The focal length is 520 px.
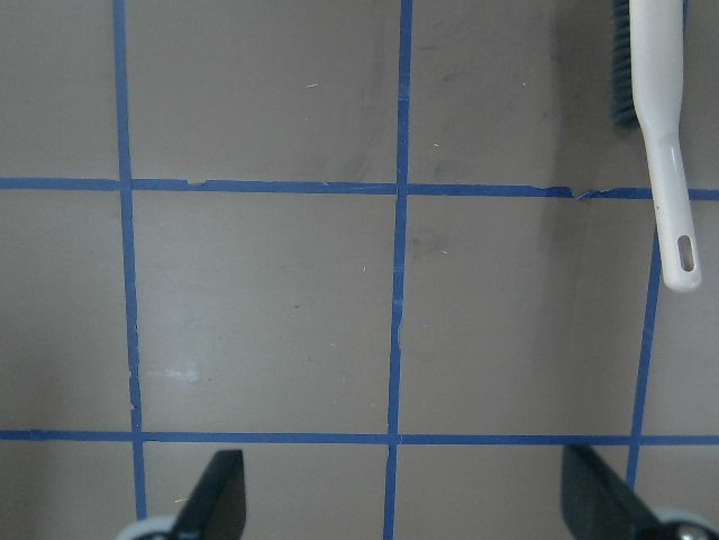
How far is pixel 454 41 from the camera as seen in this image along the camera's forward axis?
0.448 m

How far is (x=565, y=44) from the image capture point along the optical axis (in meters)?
0.450

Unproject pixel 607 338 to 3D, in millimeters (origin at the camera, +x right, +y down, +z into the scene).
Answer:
(233, 63, 494)

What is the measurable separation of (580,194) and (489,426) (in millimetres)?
235

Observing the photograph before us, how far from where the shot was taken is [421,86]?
17.84 inches

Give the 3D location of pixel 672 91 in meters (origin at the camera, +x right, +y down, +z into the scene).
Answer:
(0.244, -0.141, 0.407)

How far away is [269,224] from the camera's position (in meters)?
0.470

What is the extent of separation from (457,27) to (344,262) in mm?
225

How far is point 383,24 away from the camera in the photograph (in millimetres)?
444

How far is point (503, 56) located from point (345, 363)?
1.013 ft

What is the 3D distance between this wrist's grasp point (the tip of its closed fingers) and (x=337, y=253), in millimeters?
326

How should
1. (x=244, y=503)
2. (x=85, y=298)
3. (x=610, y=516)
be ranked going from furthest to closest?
(x=85, y=298), (x=244, y=503), (x=610, y=516)

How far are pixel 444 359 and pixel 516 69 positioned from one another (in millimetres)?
268

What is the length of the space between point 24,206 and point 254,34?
25.5 cm

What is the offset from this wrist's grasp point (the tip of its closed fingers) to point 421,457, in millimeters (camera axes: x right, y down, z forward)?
(47, 124, 350)

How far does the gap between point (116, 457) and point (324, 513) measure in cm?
21.0

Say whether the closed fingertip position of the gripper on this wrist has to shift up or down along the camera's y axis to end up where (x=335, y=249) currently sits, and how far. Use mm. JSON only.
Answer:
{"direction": "up", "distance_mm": 78}

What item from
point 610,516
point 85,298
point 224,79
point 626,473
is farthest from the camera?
point 626,473

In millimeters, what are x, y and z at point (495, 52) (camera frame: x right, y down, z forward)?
(116, -189, 450)

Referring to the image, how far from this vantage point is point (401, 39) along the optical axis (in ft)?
1.465

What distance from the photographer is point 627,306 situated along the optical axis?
48.9 centimetres

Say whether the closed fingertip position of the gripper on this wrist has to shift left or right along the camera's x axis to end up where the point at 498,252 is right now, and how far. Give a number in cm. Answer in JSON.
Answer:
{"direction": "right", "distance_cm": 11.3}

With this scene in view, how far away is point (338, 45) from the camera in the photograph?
1.464ft

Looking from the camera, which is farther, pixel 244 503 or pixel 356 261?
pixel 356 261

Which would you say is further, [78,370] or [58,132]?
[78,370]

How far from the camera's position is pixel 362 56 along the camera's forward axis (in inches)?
17.65

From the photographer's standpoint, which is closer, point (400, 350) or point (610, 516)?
point (610, 516)
